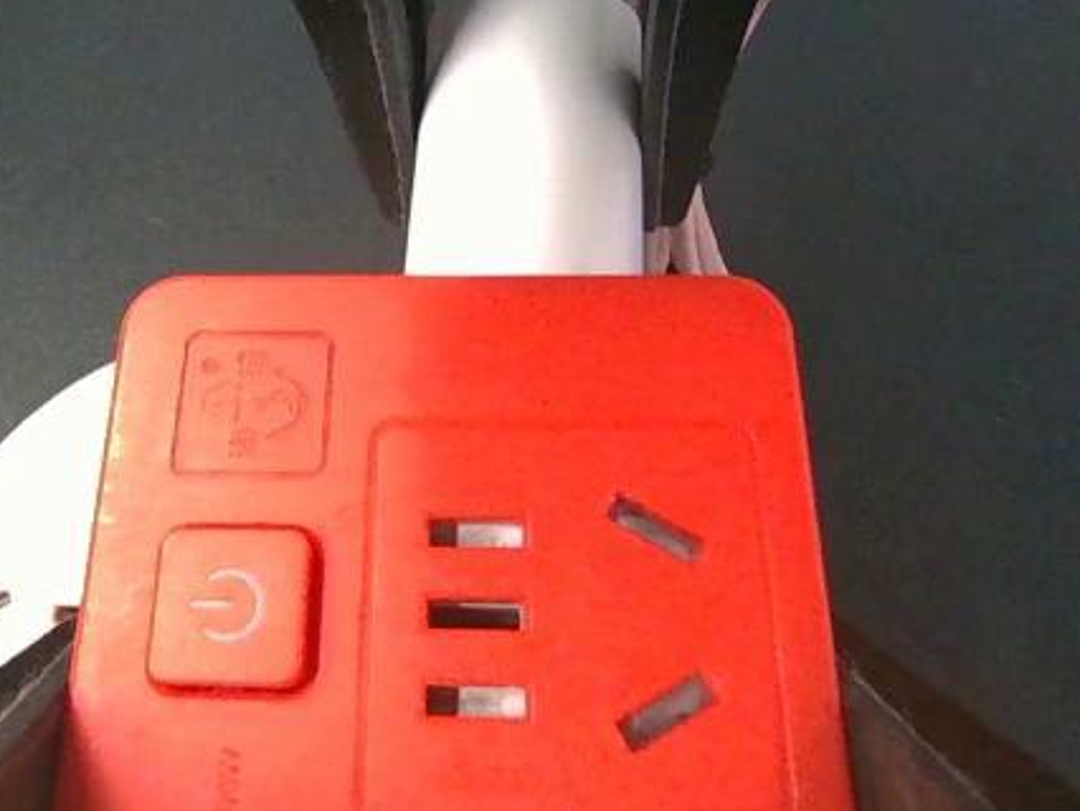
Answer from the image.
Prompt: Find the true width of the power button.
Response: About 0.5 inches.

Prompt: What's the distance from my viewpoint to the power button?
Response: About 3.0 inches.

